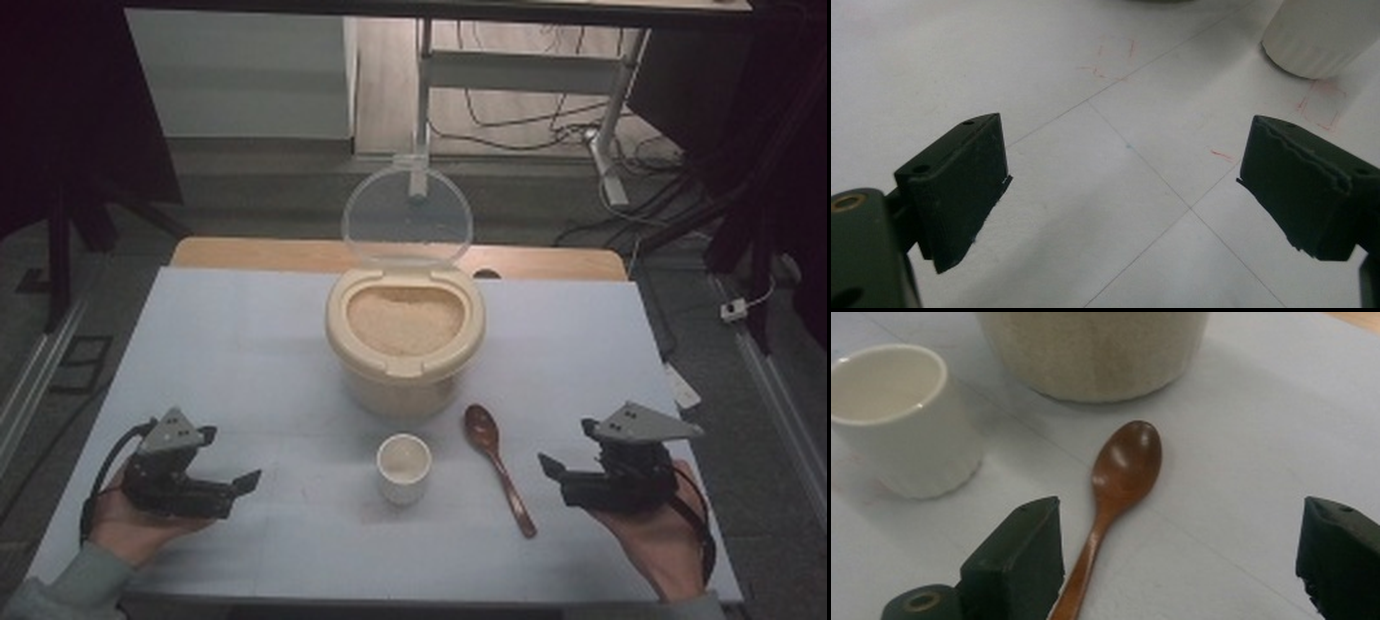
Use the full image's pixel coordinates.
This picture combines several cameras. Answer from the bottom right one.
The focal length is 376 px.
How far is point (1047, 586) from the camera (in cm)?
8.7
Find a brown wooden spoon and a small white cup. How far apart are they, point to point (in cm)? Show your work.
Brown wooden spoon: pixel (1105, 509), depth ~ 22.5 cm
Small white cup: pixel (899, 416), depth ~ 17.9 cm
Gap in the image plane ~ 10.5 cm
Depth gap = 22.5 - 17.9 = 4.6 cm
Total distance = sqrt(gap in the image plane**2 + depth gap**2) = sqrt(10.5**2 + 4.6**2) = 11.5 cm
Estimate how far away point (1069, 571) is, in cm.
21.2
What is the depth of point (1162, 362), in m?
0.252
